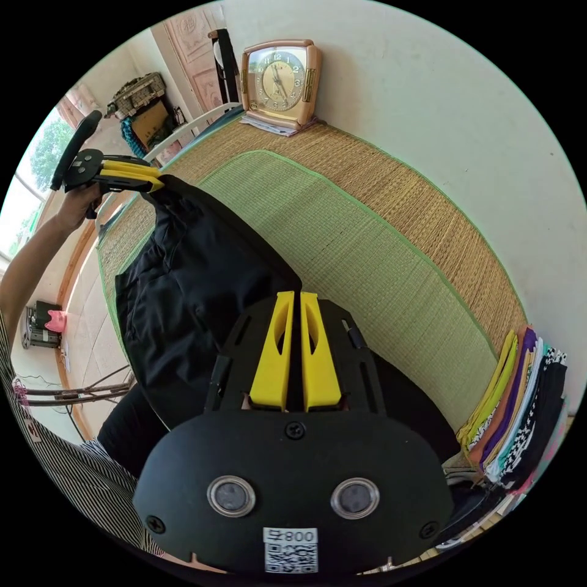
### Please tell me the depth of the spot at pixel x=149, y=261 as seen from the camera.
0.375 metres

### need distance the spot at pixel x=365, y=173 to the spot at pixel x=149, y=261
0.680 metres

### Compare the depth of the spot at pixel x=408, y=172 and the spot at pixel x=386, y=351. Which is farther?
the spot at pixel x=408, y=172

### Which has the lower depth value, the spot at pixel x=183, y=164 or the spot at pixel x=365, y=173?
the spot at pixel x=365, y=173

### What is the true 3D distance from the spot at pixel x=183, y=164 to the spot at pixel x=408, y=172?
0.875 metres

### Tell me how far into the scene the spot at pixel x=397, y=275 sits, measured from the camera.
0.354 metres

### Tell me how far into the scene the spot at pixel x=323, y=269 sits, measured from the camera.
0.371 metres

